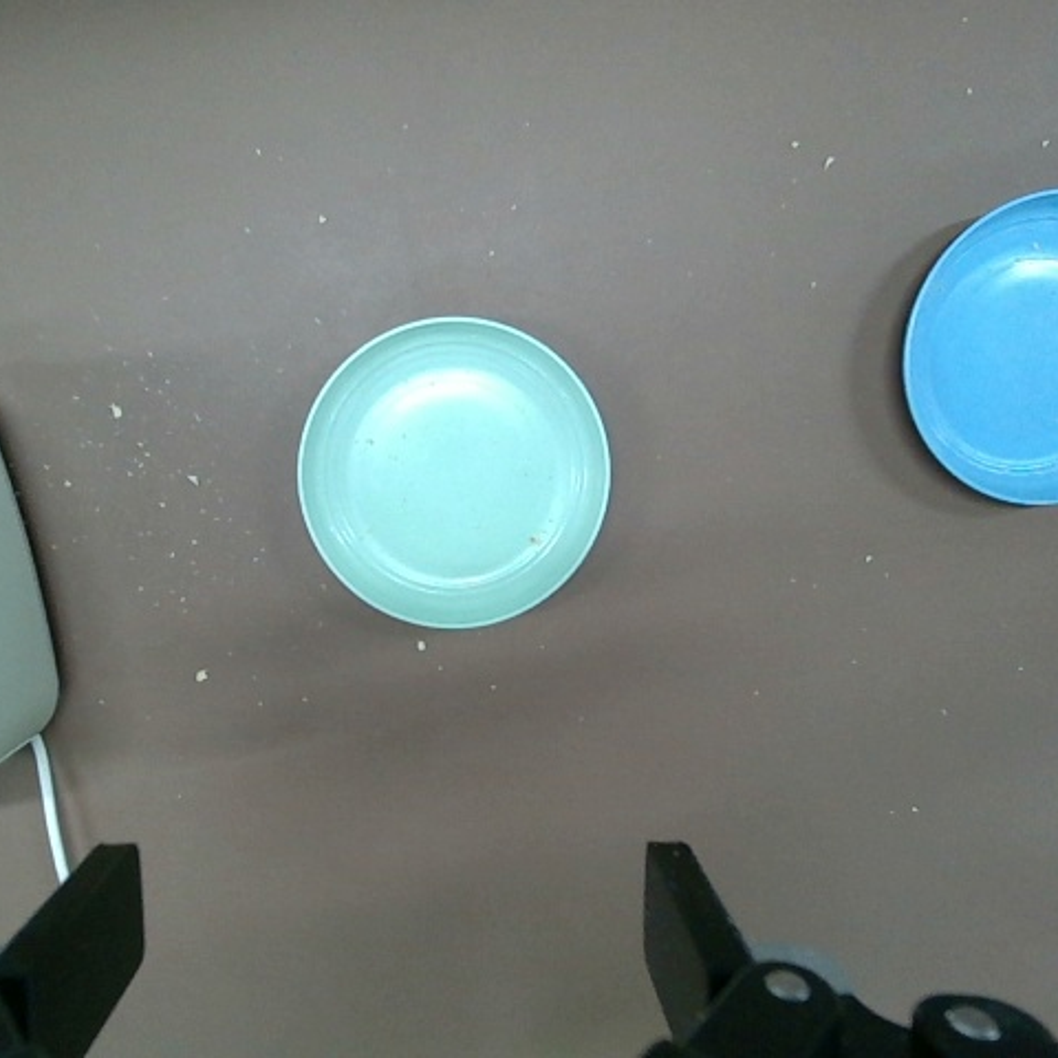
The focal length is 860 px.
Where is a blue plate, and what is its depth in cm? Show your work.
Location: (1034, 344)
Edge pixels: (1024, 197), (1024, 505)
Apparent span = 505 - 197 = 308 px
Real span ~ 19.3 cm
Distance = focal length * real span / apparent span = 860 * 19.3 / 308 = 53.9 cm
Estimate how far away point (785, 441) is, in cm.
56.4
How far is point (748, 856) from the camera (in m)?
0.612
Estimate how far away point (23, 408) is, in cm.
54.9
